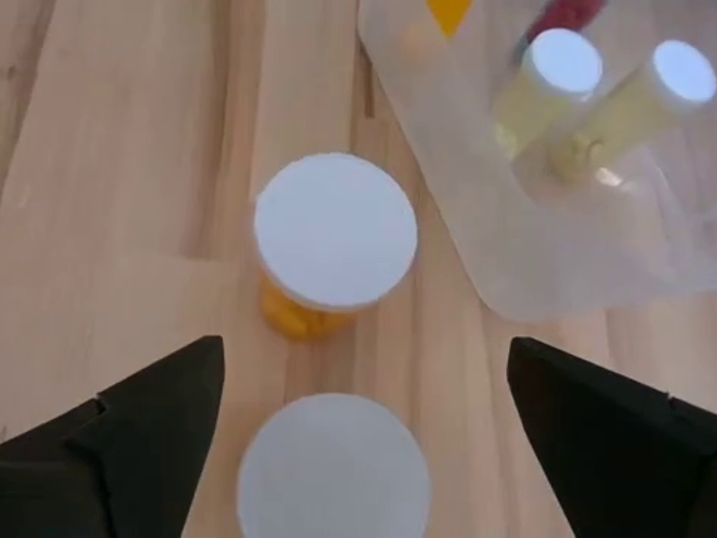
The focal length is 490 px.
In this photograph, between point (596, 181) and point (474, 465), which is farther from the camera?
point (596, 181)

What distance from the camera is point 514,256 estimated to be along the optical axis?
17.4cm

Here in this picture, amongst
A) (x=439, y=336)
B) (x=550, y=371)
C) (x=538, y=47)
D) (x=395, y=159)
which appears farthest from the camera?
(x=395, y=159)

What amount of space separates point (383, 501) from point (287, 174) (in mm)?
87

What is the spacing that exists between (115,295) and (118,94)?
0.292ft

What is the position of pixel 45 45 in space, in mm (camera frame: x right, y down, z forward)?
(-135, -97, 200)

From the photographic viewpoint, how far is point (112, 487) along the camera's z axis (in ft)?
0.194

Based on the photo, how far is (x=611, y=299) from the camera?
0.705 ft

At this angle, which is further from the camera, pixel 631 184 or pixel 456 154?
pixel 631 184

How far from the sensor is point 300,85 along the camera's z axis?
0.222 meters

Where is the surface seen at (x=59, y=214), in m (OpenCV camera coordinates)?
(-0.116, -0.021, 0.179)

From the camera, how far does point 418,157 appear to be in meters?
0.220

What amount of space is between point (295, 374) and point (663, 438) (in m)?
0.132

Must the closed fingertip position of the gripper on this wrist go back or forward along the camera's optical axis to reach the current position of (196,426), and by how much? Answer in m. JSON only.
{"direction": "back", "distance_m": 0.024}

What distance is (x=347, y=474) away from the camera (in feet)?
0.364

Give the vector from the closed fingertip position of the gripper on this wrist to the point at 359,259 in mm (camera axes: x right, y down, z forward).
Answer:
(-3, -22, 21)

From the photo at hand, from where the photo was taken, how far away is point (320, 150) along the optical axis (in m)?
0.214

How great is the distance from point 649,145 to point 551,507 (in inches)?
7.36

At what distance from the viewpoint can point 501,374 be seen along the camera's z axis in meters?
0.200

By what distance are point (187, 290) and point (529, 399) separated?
130mm

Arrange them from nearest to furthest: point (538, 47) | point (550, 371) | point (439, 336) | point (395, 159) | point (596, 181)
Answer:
point (550, 371), point (538, 47), point (439, 336), point (395, 159), point (596, 181)

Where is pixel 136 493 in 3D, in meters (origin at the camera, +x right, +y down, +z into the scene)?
(-0.031, 0.031, 0.065)

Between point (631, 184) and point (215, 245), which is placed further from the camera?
point (631, 184)

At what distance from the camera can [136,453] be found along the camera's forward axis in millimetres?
65

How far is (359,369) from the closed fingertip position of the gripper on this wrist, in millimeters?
80

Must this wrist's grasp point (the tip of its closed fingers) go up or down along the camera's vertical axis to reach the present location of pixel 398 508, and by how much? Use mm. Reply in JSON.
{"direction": "down", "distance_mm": 36}
